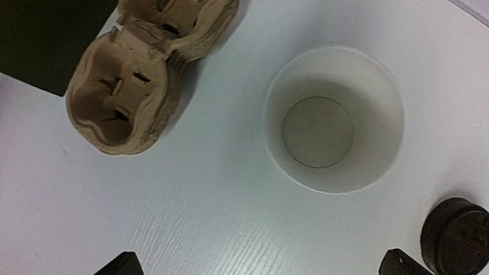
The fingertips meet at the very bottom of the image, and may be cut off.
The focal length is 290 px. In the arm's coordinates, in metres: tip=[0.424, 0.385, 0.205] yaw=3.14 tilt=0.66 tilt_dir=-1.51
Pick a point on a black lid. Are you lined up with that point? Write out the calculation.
Black lid: pixel (460, 233)
Going straight down, the gripper lands at: (271, 211)
Error right in the picture ≈ 0.199 m
Error up in the picture ≈ -0.036 m
Picture right, in the arm's axes = (cos(yaw), sin(yaw)) = (cos(3.14), sin(3.14)) = (-1.000, 0.002)
Picture up, in the arm's axes = (-sin(yaw), cos(yaw)) = (-0.002, -1.000)
Move = error right × picture right + error up × picture up = 0.199 × (-1.000, 0.002) + (-0.036) × (-0.002, -1.000) = (-0.199, 0.036) m
Goal = tip + move = (0.424, 0.385) + (-0.199, 0.036) = (0.225, 0.421) m
Length of the move = √((-0.199)² + 0.036²) = 0.202 m
Lined up (within 0.02 m)? 0.202 ≥ 0.02, so no
